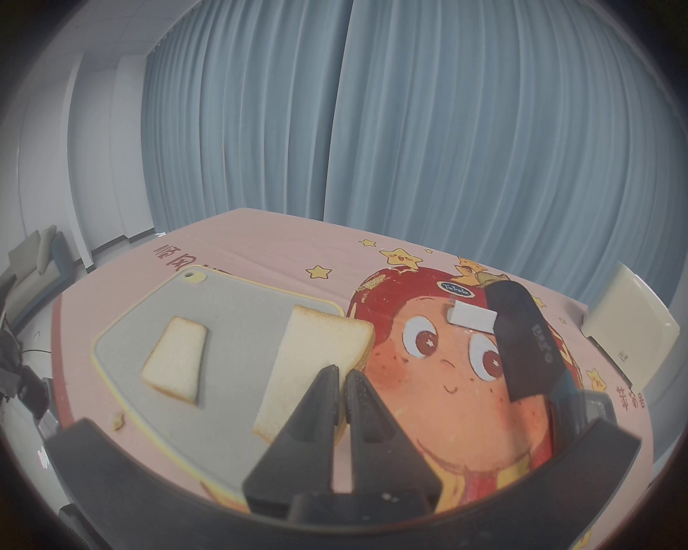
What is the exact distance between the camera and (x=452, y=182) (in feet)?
2.334

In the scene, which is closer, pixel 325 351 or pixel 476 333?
pixel 325 351

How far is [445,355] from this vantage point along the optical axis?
0.171 meters

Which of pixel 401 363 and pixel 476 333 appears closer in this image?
pixel 401 363

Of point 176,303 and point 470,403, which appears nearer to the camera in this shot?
point 470,403

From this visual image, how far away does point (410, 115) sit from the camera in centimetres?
65.1

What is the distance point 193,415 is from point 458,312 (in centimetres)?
27.6

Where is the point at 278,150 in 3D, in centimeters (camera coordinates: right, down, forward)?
(-38.6, -73.0, 93.8)

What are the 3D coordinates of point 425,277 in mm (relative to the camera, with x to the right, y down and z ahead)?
(135, 4, 300)

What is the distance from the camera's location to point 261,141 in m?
0.925

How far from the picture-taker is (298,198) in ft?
3.371

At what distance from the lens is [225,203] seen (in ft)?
4.201

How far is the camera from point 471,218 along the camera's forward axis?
0.750 meters

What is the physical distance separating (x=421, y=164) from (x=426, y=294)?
0.725m

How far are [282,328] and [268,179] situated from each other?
1169mm

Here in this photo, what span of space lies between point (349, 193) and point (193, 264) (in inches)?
32.37

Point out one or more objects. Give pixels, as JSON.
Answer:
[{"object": "grey cutting board", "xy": [129, 337]}, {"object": "white toaster", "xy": [631, 323]}]

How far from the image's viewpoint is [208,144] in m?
1.065
